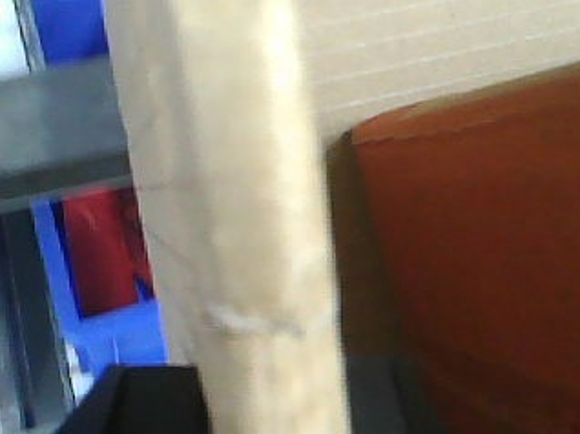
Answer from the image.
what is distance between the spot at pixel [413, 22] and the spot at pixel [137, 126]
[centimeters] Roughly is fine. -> Approx. 16 cm
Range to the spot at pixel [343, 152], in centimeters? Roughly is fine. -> Approx. 26 cm
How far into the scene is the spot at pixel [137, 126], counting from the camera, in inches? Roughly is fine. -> Approx. 5 in
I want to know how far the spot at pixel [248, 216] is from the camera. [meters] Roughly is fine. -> Approx. 0.08 m
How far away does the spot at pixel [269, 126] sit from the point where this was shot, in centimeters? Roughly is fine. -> Approx. 7 cm
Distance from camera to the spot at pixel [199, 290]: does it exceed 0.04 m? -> Yes
